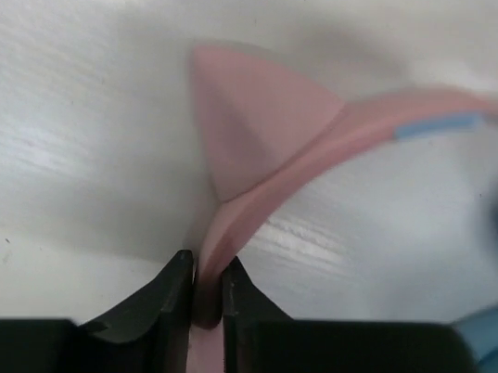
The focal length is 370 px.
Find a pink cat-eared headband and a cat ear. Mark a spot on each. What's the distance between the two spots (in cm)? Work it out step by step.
Pink cat-eared headband: at (275, 130), depth ≈ 11.4 cm
Cat ear: at (260, 111), depth ≈ 11.5 cm
Gap across the image ≈ 0.8 cm
Depth gap = 11.5 - 11.4 = 0.1 cm
Straight-line distance = √(gap across the image² + depth gap²) = √(0.8² + 0.1²) = 0.8 cm
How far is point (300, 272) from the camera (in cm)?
16.0
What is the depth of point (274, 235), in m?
0.149
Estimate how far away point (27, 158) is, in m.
0.124
